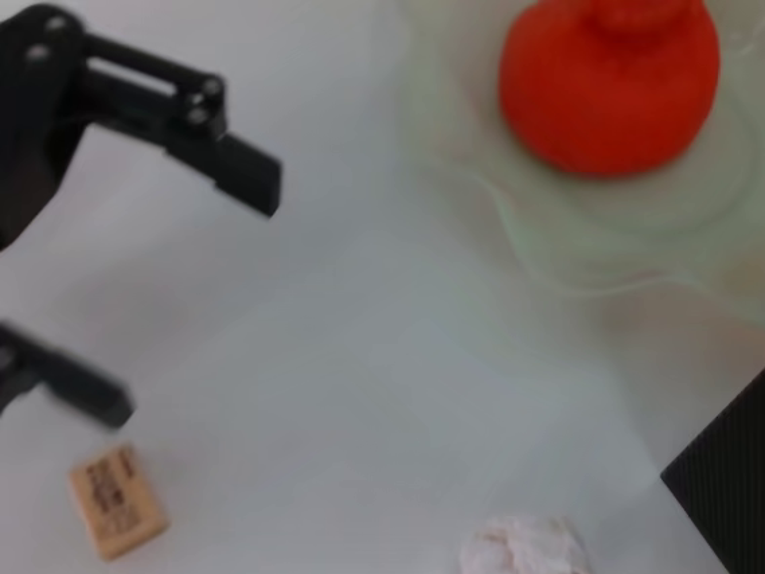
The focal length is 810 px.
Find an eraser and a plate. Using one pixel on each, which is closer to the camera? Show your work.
Eraser: pixel (116, 502), depth ≈ 27.0 cm
Plate: pixel (699, 269), depth ≈ 32.4 cm
Comparison: 27.0 < 32.4
Answer: eraser
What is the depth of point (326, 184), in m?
0.343
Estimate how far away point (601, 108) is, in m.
0.304
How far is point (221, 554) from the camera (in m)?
0.275
